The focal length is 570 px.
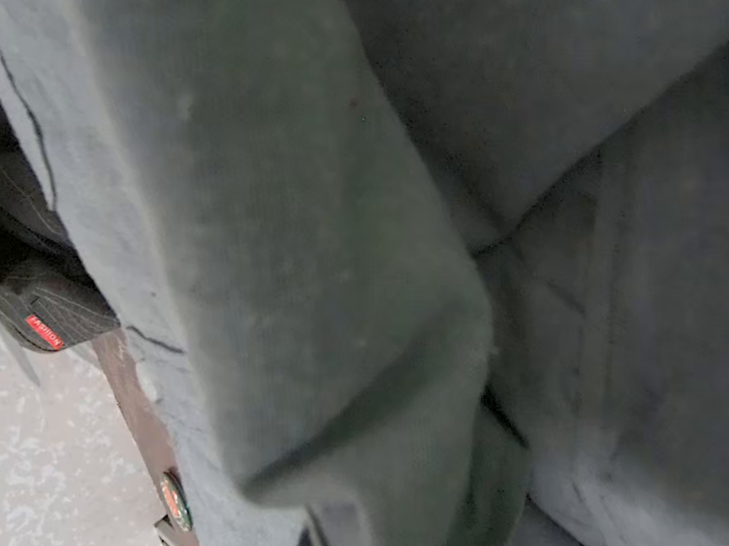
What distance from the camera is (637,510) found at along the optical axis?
0.102 metres

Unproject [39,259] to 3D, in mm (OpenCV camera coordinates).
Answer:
(-177, -8, 315)

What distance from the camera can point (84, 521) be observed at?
1.969ft

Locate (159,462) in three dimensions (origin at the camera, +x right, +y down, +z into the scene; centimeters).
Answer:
(-17.1, 14.6, 49.7)

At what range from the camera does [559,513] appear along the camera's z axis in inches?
4.76

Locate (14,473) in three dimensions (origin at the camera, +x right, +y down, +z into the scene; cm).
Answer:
(-33.1, 17.5, 56.5)

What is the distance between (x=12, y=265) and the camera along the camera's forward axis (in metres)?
0.311

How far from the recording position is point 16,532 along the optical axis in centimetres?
56.6

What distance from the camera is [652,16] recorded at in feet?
0.189

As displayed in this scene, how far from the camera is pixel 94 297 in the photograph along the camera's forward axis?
31.3 centimetres

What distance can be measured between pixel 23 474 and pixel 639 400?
62.4 cm

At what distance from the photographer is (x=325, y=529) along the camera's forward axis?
0.077 meters

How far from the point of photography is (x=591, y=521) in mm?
115
